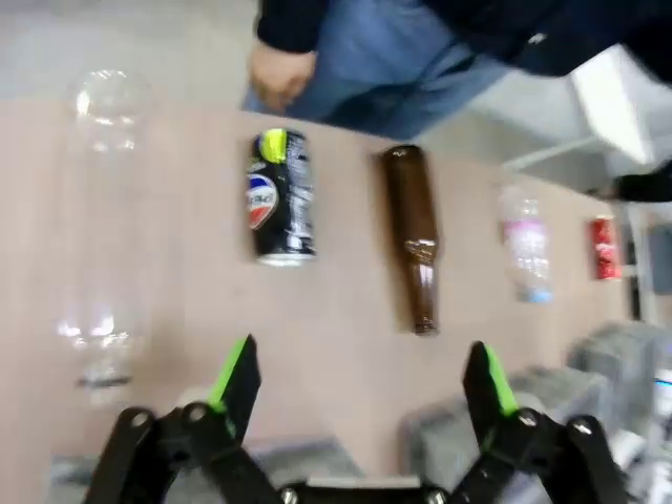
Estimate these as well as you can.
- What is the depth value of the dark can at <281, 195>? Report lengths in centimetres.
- Depth: 30.9cm.
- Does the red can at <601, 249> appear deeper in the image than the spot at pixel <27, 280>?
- Yes.
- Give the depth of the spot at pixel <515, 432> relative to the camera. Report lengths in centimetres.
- About 8.8cm.
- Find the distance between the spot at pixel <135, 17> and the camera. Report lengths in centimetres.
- About 116.3cm.
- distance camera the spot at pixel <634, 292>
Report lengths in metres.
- About 1.411m from the camera.
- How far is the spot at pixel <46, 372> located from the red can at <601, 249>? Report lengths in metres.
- They're about 0.849m apart.
